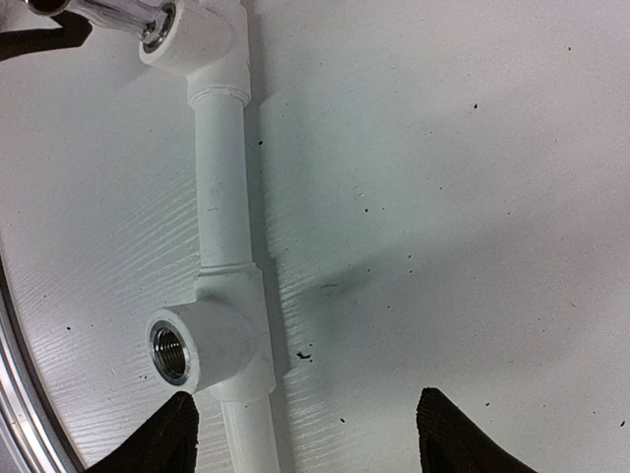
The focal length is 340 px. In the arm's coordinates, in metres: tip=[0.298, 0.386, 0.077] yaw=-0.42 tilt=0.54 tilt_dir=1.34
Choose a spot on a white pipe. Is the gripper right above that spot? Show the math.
White pipe: at (248, 421)
Spot straight below the gripper: (329, 345)
Gap right in the picture ~ -0.038 m
Gap up in the picture ~ -0.035 m
Picture right, in the arm's axes = (cos(yaw), sin(yaw)) = (cos(-0.42), sin(-0.42)) = (0.913, -0.408)
Picture up, in the arm's axes = (-sin(yaw), cos(yaw)) = (0.408, 0.913)
Move = gap right * picture right + gap up * picture up = -0.038 * (0.913, -0.408) + (-0.035) * (0.408, 0.913) = (-0.049, -0.016) m
Target = tip + move = (0.298, 0.386) + (-0.049, -0.016) = (0.249, 0.370) m
Distance to move = sqrt((-0.049)**2 + (-0.016)**2) = 0.052 m
Lined up (within 0.02 m)? 0.052 >= 0.02, so no
